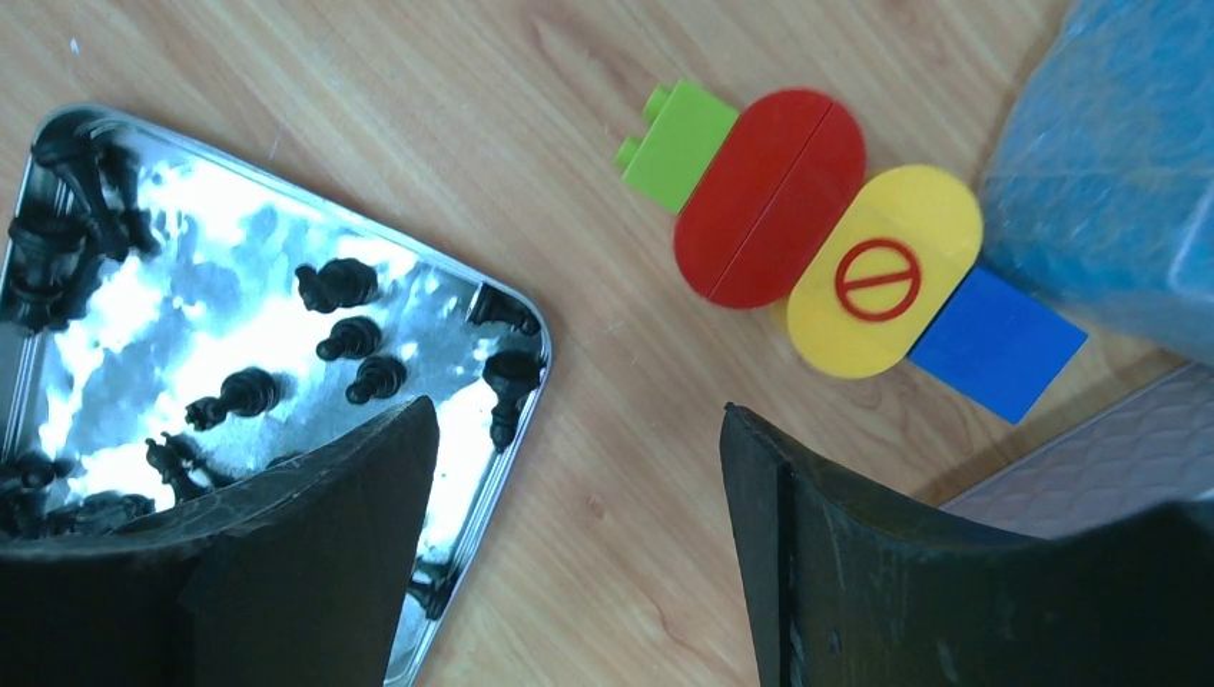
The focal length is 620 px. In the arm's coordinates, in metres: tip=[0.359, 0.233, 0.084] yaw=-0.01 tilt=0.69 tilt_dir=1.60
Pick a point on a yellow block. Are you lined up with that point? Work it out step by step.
Yellow block: at (895, 258)
Going straight down, the gripper lands at: (592, 355)
Offset right in the image ~ 0.087 m
Offset up in the image ~ 0.035 m
Image right, in the arm's axes = (cos(yaw), sin(yaw)) = (cos(-0.01), sin(-0.01)) = (1.000, -0.010)
Image up, in the arm's axes = (-sin(yaw), cos(yaw)) = (0.010, 1.000)
Move = offset right * image right + offset up * image up = 0.087 * (1.000, -0.010) + 0.035 * (0.010, 1.000) = (0.087, 0.034) m
Goal = tip + move = (0.359, 0.233) + (0.087, 0.034) = (0.446, 0.267) m
Length of the move = sqrt(0.087**2 + 0.034**2) = 0.093 m
Lined up (within 0.02 m)? 0.093 >= 0.02, so no
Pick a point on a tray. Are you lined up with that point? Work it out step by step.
Tray: at (149, 321)
Going straight down, the gripper lands at: (592, 355)
Offset right in the image ~ -0.161 m
Offset up in the image ~ 0.012 m
Image right, in the arm's axes = (cos(yaw), sin(yaw)) = (cos(-0.01), sin(-0.01)) = (1.000, -0.010)
Image up, in the arm's axes = (-sin(yaw), cos(yaw)) = (0.010, 1.000)
Move = offset right * image right + offset up * image up = -0.161 * (1.000, -0.010) + 0.012 * (0.010, 1.000) = (-0.161, 0.014) m
Goal = tip + move = (0.359, 0.233) + (-0.161, 0.014) = (0.198, 0.247) m
Length of the move = sqrt((-0.161)**2 + 0.014**2) = 0.162 m
Lined up (within 0.02 m)? 0.162 >= 0.02, so no
